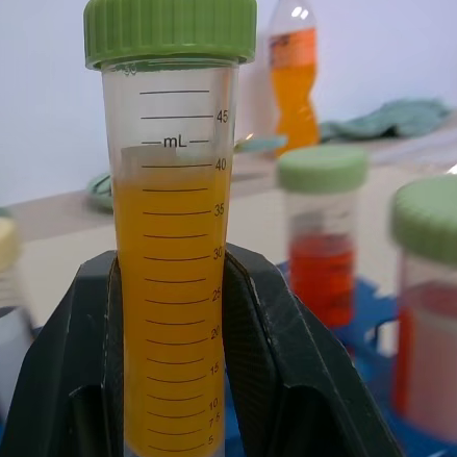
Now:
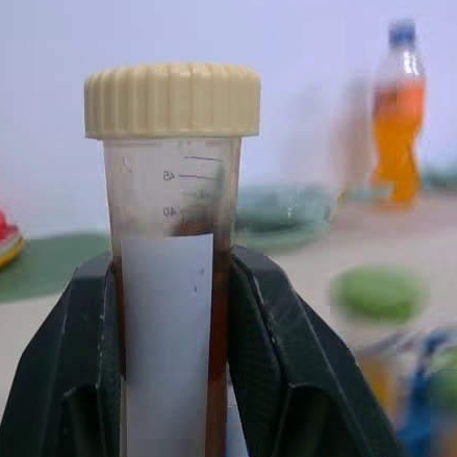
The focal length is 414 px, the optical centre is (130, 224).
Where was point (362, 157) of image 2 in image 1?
[268, 112]
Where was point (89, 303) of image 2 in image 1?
on the gripper
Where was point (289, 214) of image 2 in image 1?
hidden
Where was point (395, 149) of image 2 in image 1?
[293, 98]
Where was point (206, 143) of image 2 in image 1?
moved
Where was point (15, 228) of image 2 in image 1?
out of view
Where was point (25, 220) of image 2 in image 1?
out of view
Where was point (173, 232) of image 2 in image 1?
moved
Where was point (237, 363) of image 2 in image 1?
on the gripper
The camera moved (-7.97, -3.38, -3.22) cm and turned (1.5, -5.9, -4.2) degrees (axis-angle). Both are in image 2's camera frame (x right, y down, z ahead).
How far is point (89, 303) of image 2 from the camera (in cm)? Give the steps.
Same point in image 1: it moves with the camera, so can't triangulate
Depth ≈ 7.3 cm
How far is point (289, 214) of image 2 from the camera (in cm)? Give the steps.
Same point in image 1: hidden, so can't triangulate
Depth ≈ 50.0 cm
